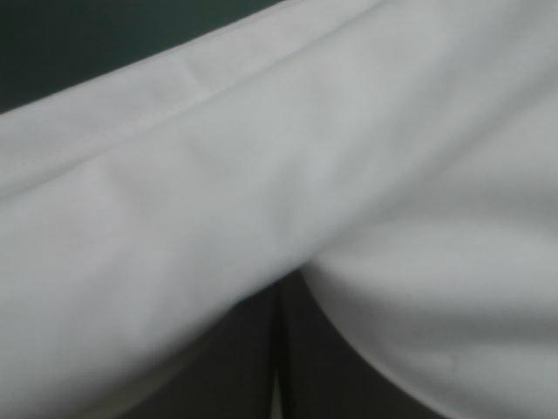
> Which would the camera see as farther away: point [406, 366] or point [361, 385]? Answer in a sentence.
My answer is point [406, 366].
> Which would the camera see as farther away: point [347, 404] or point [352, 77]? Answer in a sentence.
My answer is point [352, 77].
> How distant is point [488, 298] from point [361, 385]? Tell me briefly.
Roughly 6.2 centimeters in a straight line.
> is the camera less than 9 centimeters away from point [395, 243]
No
